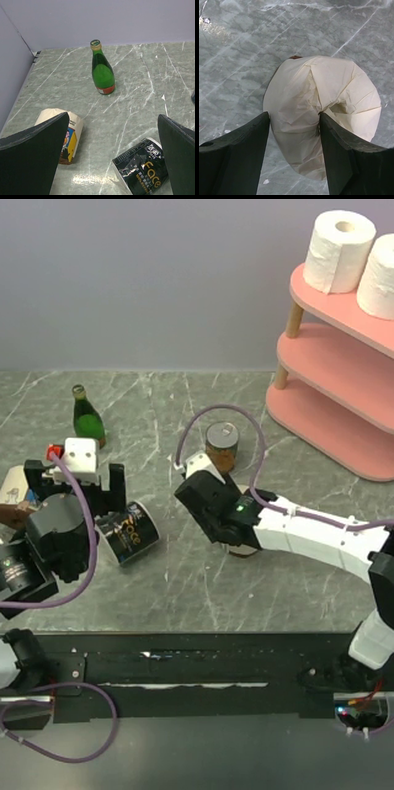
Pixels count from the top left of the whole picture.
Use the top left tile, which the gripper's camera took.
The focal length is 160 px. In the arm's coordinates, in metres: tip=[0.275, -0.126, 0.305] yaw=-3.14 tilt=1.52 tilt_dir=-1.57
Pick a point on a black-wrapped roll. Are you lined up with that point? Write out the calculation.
Black-wrapped roll: at (146, 170)
Spot straight below the gripper: (120, 168)
Offset right in the picture ≈ 0.049 m
Offset up in the picture ≈ -0.004 m
Picture right, in the arm's axes = (cos(yaw), sin(yaw)) = (cos(-3.14), sin(-3.14)) = (-1.000, -0.002)
Picture up, in the arm's axes = (-sin(yaw), cos(yaw)) = (0.002, -1.000)
Move = offset right * picture right + offset up * picture up = 0.049 * (-1.000, -0.002) + (-0.004) * (0.002, -1.000) = (-0.049, 0.004) m
Goal = tip + move = (0.275, -0.126) + (-0.049, 0.004) = (0.226, -0.122) m
Length of the move = sqrt((-0.049)^2 + 0.004^2) = 0.049 m
Lined up (within 0.02 m)? 0.049 >= 0.02, so no
